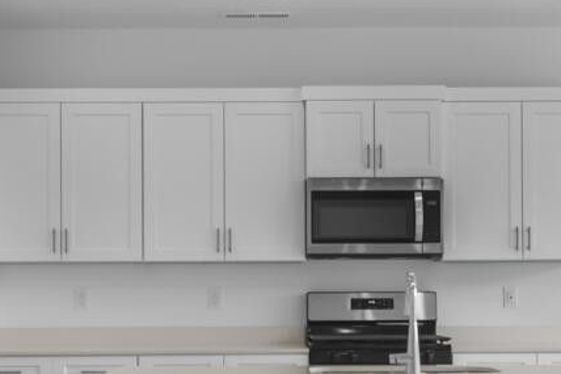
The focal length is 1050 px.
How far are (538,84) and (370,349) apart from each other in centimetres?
178

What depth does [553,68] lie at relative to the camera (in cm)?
590

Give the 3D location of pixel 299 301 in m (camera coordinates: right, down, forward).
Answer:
(0.10, 0.63, 5.78)

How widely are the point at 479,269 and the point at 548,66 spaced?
1189mm

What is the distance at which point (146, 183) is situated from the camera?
18.1ft

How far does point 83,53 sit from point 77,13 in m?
0.34

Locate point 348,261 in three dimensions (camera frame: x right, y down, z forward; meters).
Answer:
(0.37, 0.41, 5.78)

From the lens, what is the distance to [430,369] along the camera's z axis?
3.85 meters

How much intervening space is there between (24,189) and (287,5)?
166 cm

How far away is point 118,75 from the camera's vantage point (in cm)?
588

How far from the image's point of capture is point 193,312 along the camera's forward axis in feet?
18.9

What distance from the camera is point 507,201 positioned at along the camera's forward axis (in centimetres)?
555

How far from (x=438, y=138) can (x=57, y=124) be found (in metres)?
1.99

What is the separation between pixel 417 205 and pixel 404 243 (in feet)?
0.68

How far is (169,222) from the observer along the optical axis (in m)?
5.52

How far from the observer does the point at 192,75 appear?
5.88 metres

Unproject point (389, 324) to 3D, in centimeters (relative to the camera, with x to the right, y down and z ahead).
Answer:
(59, 74, 565)

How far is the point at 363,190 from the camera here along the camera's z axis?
5.45 meters
